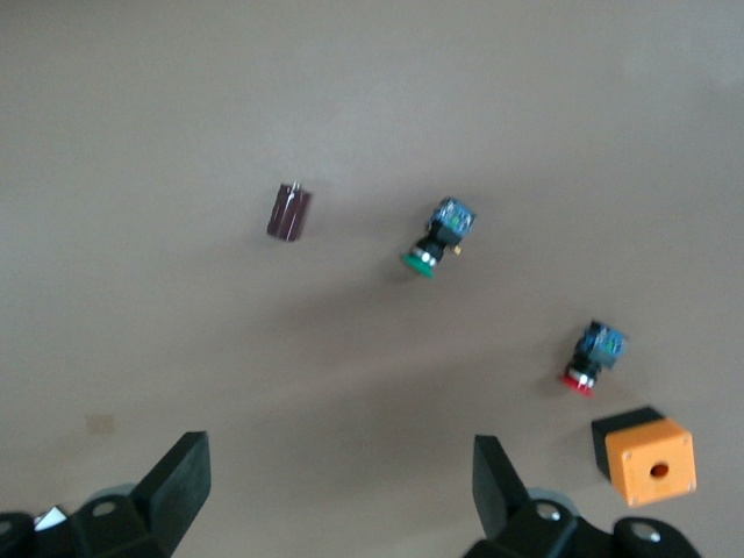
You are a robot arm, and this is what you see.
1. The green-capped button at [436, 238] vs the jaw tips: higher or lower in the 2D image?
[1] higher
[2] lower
1
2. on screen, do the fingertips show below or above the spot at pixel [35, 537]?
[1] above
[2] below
1
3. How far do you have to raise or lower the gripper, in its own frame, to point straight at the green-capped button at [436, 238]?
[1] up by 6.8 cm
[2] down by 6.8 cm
1
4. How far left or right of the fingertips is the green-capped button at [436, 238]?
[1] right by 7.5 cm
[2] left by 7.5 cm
1
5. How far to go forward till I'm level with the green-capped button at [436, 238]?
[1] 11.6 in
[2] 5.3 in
1
